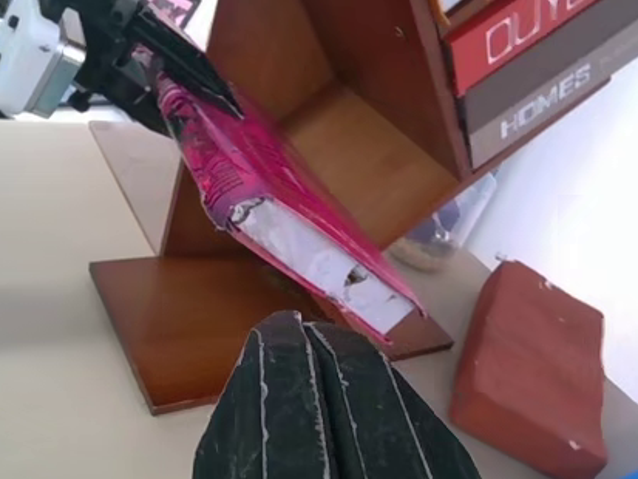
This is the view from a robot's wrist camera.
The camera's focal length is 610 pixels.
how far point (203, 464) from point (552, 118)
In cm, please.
Roughly 37.8 centimetres
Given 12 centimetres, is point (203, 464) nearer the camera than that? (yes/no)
Yes
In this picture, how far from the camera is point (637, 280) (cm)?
Roughly 69.4 centimetres
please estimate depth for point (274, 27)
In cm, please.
Roughly 45.0 centimetres
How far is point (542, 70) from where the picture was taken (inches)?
Roughly 14.0 inches
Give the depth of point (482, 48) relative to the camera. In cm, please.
Roughly 32.0 centimetres
